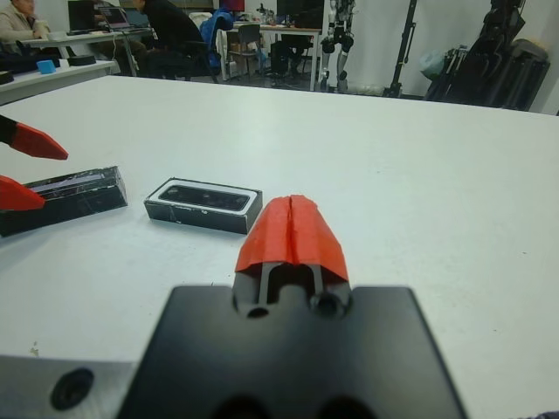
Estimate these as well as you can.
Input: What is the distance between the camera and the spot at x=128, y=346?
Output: 160 millimetres or so.
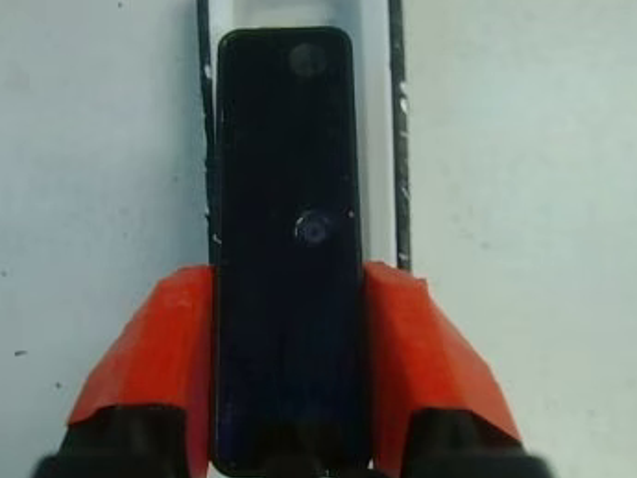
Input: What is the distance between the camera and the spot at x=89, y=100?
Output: 156 millimetres or so.
